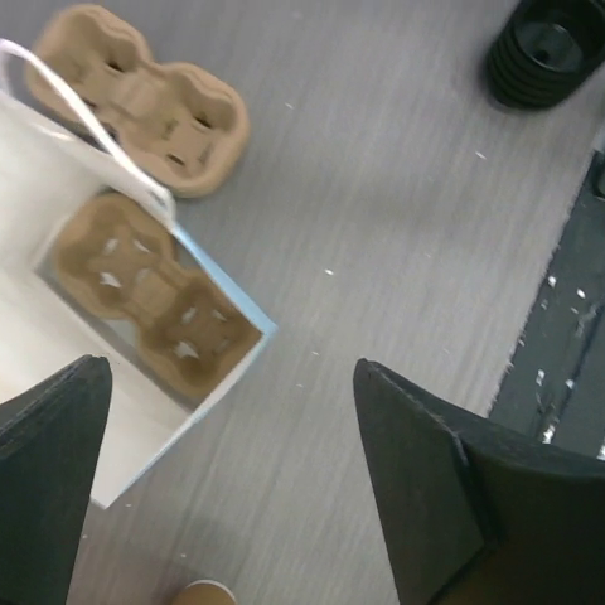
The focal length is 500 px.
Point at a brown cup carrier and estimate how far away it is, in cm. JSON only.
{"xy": [180, 122], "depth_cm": 48.4}
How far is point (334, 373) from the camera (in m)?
0.485
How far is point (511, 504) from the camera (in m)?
0.064
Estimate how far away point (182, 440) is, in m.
0.494
